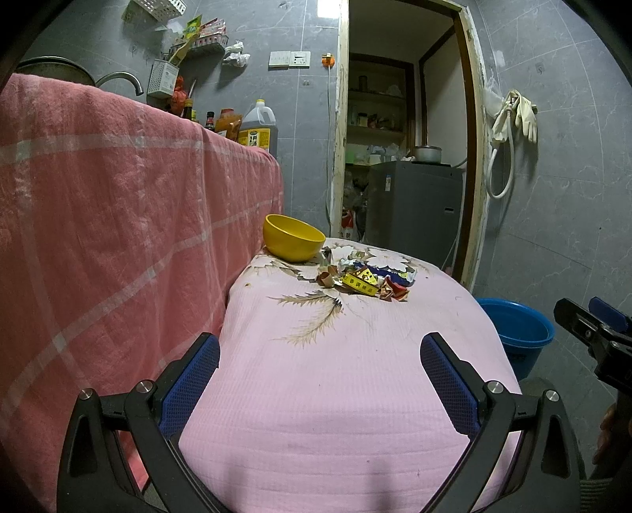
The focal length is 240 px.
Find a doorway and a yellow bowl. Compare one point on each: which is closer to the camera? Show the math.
Doorway: pixel (411, 75), depth ≈ 170.5 cm
Yellow bowl: pixel (290, 239), depth ≈ 46.6 cm
Depths: 46.6 < 170.5
Closer: yellow bowl
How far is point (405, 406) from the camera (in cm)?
18.6
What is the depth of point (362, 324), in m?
0.315
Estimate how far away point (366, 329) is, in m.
0.304
